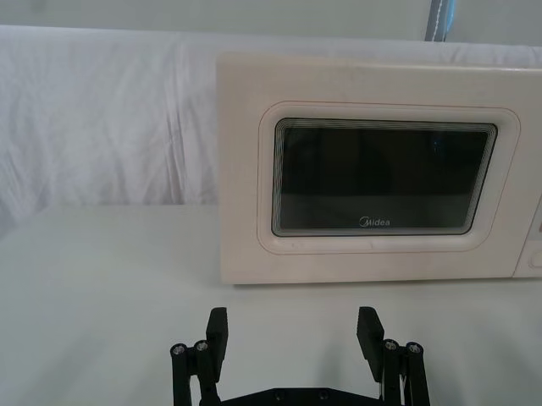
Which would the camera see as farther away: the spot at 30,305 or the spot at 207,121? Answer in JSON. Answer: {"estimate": "spot at 207,121"}
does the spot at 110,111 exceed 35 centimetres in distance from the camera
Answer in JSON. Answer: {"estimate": true}
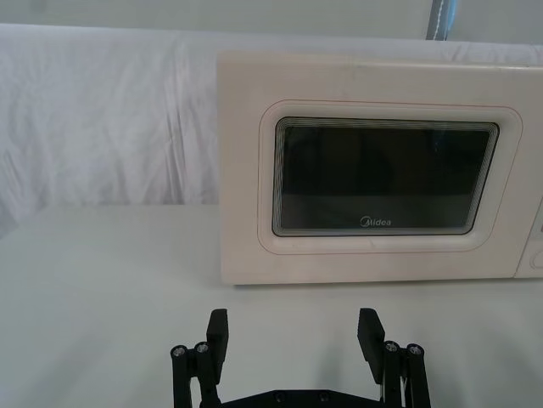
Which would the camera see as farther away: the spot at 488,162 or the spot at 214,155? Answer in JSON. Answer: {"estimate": "spot at 214,155"}
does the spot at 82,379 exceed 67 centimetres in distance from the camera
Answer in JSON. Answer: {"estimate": false}
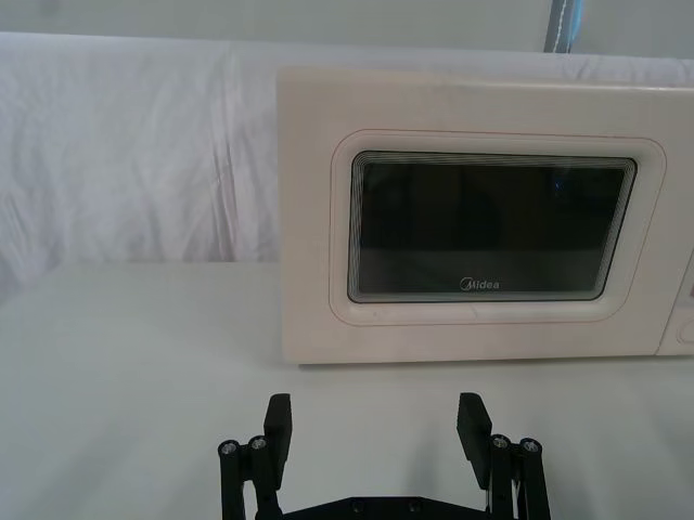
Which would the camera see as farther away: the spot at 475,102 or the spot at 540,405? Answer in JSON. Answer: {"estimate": "spot at 540,405"}
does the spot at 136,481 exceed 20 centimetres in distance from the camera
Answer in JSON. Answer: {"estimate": true}
